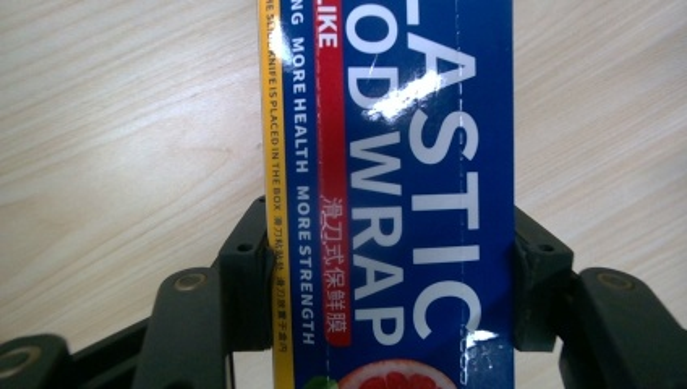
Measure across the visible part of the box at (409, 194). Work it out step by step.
Physical span ≈ 5.3 cm
Endpoints: (266, 194), (512, 194)
Apparent span = 512 - 266 = 246 px
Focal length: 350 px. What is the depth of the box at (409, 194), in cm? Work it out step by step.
Depth = focal length * physical span / apparent span = 350 * 5.3 / 246 = 7.5 cm
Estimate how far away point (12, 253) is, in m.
0.156
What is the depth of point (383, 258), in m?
0.076
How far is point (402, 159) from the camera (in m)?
0.074
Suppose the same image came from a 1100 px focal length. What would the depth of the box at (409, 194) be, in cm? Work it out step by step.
Depth = focal length * physical span / apparent span = 1100 * 5.3 / 246 = 23.7 cm
